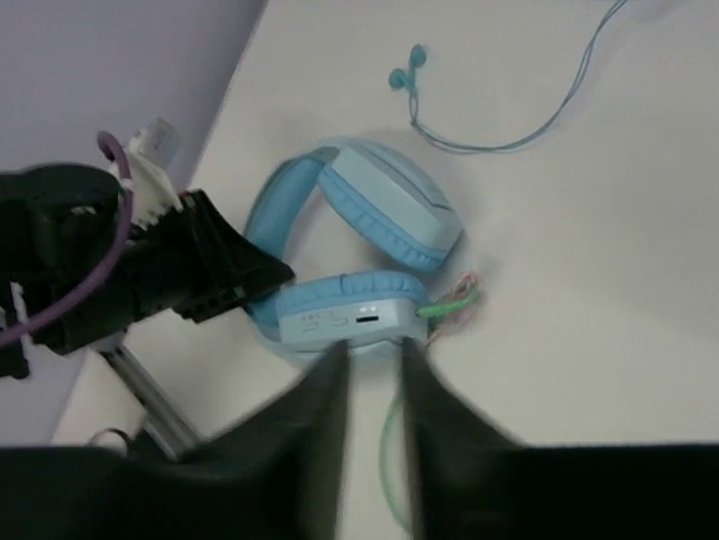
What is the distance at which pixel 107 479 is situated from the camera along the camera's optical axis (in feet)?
0.109

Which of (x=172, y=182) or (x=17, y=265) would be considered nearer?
(x=17, y=265)

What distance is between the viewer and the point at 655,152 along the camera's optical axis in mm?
326

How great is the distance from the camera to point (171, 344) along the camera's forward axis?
63.7cm

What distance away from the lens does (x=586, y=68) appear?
0.371 metres

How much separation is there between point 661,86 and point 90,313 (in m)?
0.394

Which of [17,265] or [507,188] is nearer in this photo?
[17,265]

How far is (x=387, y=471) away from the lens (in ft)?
1.308

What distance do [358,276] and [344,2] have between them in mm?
357

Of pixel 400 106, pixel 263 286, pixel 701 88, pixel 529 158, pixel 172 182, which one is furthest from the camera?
pixel 172 182

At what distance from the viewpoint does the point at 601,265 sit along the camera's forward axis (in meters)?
0.331

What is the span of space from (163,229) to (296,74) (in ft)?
0.898

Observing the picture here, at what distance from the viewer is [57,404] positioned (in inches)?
29.87

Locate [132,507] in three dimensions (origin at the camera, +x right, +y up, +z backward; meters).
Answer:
(-0.014, -0.014, -0.033)

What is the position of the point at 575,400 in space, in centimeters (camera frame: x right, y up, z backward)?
(13.0, -7.9, -32.2)

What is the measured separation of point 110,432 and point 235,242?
362 millimetres

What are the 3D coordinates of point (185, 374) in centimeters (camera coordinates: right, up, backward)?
(-18.8, -11.3, -60.4)

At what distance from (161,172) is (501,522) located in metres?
0.431

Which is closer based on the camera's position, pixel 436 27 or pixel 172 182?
pixel 436 27

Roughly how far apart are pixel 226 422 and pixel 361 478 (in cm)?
17.9

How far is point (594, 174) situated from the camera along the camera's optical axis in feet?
1.145

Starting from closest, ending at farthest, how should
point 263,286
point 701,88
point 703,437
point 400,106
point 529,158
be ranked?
point 703,437
point 701,88
point 529,158
point 263,286
point 400,106

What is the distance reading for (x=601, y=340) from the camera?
0.320m
